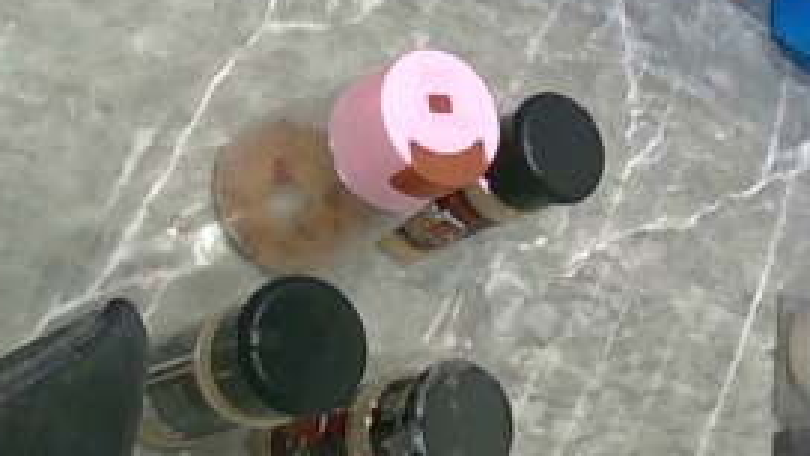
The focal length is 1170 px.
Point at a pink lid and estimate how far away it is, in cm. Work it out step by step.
Pixel: (415, 132)
Edge pixels: (337, 170), (489, 94)
Span in the image = sqrt((489 - 337)^2 + (170 - 94)^2) = 170 px
True span ≈ 5.6 cm
Distance = focal length * true span / span in the image = 1170 * 5.6 / 170 = 38.5 cm
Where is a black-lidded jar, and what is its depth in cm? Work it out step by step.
Pixel: (281, 356)
Edge pixels: (234, 308), (263, 426)
Span in the image = sqrt((263 - 234)^2 + (426 - 308)^2) = 122 px
True span ≈ 3.6 cm
Distance = focal length * true span / span in the image = 1170 * 3.6 / 122 = 34.5 cm
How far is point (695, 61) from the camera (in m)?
0.641
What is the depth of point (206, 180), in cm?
44.0
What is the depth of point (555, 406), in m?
0.518
